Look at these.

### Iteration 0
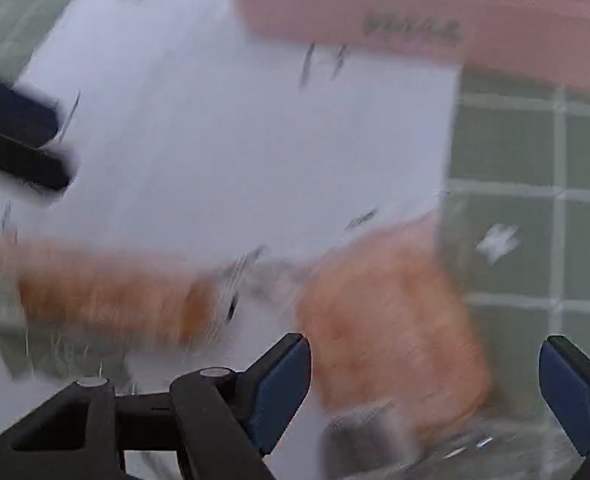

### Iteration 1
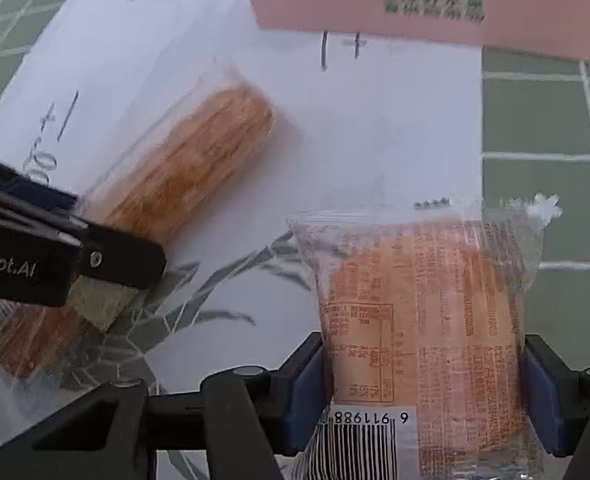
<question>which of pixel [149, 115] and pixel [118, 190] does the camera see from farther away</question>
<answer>pixel [149, 115]</answer>
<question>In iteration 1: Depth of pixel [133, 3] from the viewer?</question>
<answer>340 mm</answer>
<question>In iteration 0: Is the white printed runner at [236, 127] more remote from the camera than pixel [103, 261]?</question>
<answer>yes</answer>
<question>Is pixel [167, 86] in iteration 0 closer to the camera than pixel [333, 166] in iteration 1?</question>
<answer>no</answer>
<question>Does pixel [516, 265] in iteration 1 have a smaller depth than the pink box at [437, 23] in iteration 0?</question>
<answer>yes</answer>
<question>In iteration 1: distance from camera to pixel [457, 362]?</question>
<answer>117 mm</answer>
